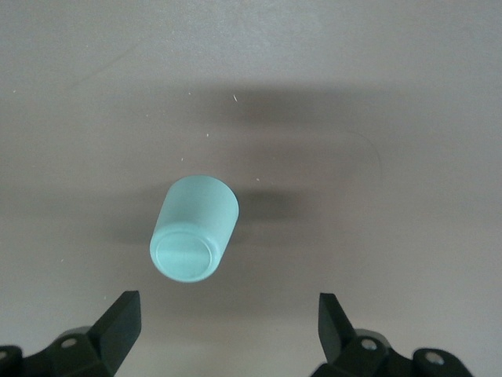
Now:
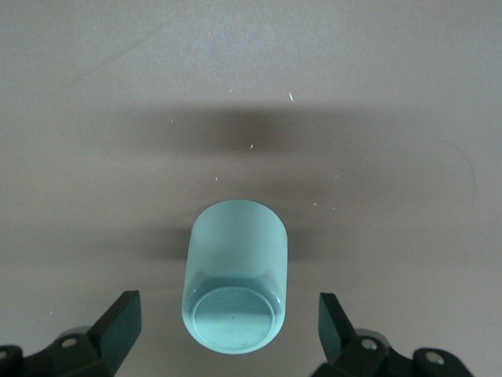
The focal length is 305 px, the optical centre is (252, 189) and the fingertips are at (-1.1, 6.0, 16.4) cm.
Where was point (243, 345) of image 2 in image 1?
[192, 275]
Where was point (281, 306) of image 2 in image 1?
[218, 250]
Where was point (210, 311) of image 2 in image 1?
[168, 250]
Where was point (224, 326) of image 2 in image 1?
[178, 261]
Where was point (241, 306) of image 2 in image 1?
[189, 247]
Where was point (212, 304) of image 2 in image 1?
[169, 245]
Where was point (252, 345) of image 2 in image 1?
[198, 275]
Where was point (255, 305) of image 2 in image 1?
[198, 247]
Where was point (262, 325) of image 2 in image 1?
[204, 261]
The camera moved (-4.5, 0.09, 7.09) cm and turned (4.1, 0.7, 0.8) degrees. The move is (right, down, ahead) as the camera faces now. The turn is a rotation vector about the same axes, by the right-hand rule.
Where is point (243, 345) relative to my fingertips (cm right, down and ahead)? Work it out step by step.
In image 1: (192, 275)
Lens distortion: small
Corrected for the turn = (192, 275) rotated by (-4.1, -0.7, -0.8) degrees = (188, 300)
Parallax in x = 188 - 243 = -55 px
Pixels from centre = 188 - 252 = -64 px
Depth = (focal length · move right - pixels from centre · move ahead) / parallax = (305 · (-4.5) - (-64) · 7.09) / (-55) = (-1372.5 - (-453.76)) / (-55) = -918.74 / (-55) = 16.7 cm
Right of the camera = (x - centre x) · depth / focal length = (243 - 252) · 16.7 / 305 = -0.5 cm
Down from the camera = (y - centre y) · depth / focal length = (345 - 189) · 16.7 / 305 = 8.5 cm
From the fingertips = (right, down, depth) - fingertips = (-0.5, 8.5, 16.7) - (-1.1, 6.0, 16.4) = (0.6, 2.5, 0.3) cm
If I closed now, would that point be between the fingertips? no
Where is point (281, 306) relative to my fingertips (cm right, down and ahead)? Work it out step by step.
In image 1: (218, 250)
Lens distortion: small
Corrected for the turn = (218, 250) rotated by (-4.1, -0.7, -0.8) degrees = (215, 274)
Parallax in x = 215 - 281 = -66 px
Pixels from centre = 215 - 252 = -37 px
Depth = (focal length · move right - pixels from centre · move ahead) / parallax = (305 · (-4.5) - (-37) · 7.09) / (-66) = (-1372.5 - (-262.33)) / (-66) = -1110.17 / (-66) = 16.8 cm
Right of the camera = (x - centre x) · depth / focal length = (281 - 252) · 16.8 / 305 = 1.6 cm
Down from the camera = (y - centre y) · depth / focal length = (306 - 189) · 16.8 / 305 = 6.4 cm
From the fingertips = (right, down, depth) - fingertips = (1.6, 6.4, 16.8) - (-1.1, 6.0, 16.4) = (2.7, 0.4, 0.4) cm
If I closed now, would that point be between the fingertips? maybe
